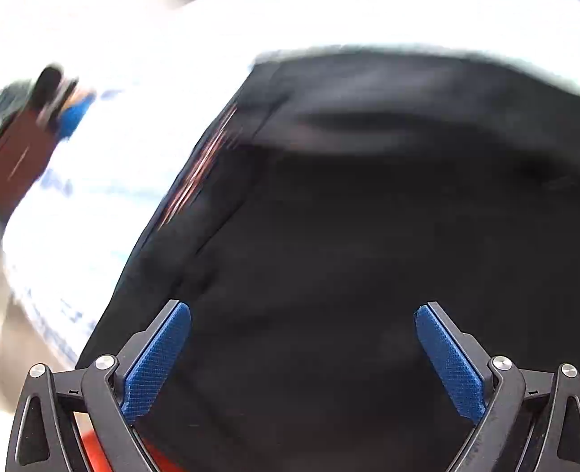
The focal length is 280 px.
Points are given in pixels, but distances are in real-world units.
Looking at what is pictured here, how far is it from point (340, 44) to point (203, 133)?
7.78 inches

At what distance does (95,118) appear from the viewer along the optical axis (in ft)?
1.140

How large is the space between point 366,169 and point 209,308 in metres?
0.117

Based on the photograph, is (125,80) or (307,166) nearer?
(307,166)

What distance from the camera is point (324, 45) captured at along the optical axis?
0.274m

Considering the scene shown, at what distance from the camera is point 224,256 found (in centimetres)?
15.1

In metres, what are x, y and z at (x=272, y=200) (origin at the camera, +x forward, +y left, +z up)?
(0.163, 0.011, 0.021)

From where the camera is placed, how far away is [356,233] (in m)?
0.141

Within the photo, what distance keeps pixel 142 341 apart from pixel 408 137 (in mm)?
171

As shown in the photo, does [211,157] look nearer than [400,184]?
No

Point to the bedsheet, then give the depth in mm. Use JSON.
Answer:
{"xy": [80, 206], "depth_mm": 229}

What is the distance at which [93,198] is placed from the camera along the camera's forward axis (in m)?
0.229

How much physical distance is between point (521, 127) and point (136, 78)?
0.545 meters

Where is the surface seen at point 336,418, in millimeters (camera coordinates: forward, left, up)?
(99, -19, -78)

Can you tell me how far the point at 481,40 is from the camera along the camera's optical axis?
0.234m

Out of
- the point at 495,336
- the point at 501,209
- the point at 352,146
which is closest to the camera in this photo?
the point at 495,336

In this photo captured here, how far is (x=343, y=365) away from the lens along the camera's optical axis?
11.0 cm

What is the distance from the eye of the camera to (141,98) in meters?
0.323

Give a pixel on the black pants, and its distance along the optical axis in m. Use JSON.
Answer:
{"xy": [394, 242], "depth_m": 0.133}
